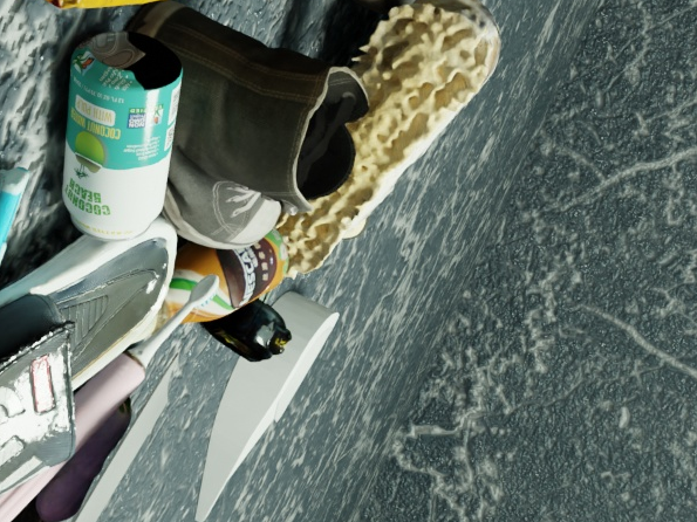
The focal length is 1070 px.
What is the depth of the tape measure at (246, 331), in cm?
89.2
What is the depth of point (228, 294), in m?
0.730
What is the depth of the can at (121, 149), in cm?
55.3
